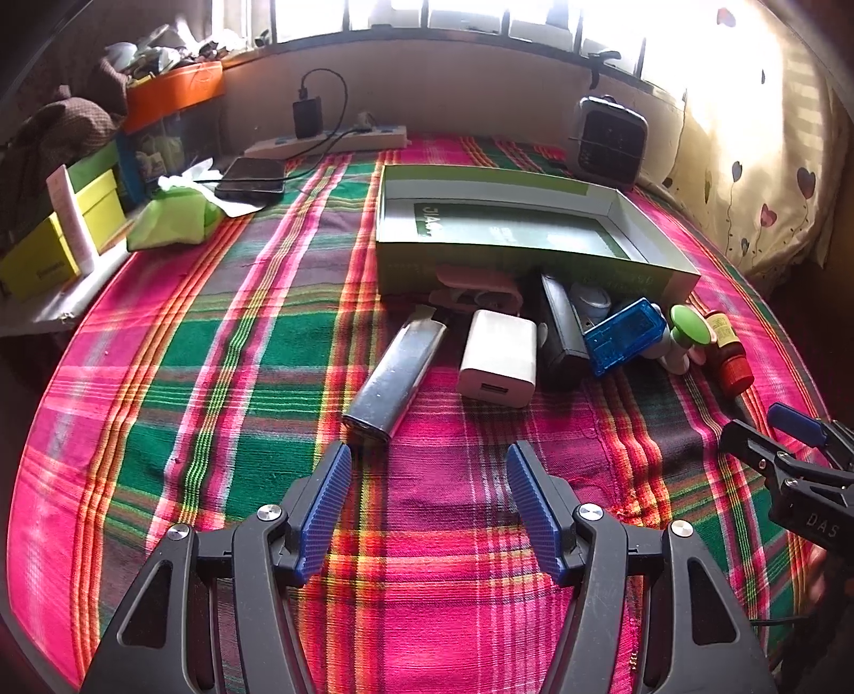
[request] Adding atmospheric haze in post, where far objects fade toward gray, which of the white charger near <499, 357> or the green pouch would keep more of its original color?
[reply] the white charger
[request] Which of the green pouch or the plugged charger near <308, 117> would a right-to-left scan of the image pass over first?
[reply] the plugged charger
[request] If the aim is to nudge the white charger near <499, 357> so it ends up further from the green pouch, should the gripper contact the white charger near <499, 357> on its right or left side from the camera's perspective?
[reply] left
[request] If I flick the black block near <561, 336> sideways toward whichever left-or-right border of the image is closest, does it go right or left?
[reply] right
